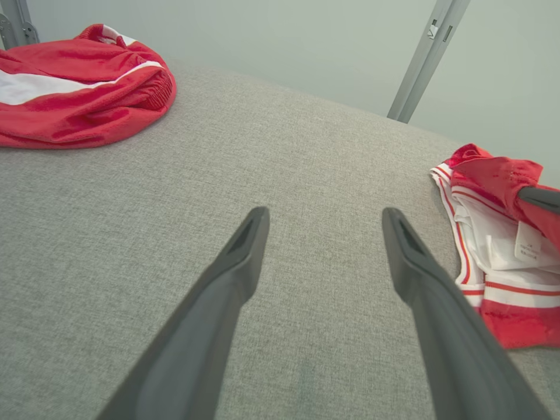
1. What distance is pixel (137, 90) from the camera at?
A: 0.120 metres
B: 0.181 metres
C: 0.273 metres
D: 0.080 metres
C
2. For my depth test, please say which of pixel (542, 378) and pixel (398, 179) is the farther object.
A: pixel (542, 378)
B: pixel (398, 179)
B
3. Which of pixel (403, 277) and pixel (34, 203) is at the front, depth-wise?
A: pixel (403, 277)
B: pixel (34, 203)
A
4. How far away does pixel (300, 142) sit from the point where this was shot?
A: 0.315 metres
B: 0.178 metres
A
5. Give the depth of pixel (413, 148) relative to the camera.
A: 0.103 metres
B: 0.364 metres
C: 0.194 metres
B
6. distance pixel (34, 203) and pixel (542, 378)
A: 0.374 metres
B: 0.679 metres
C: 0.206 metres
A
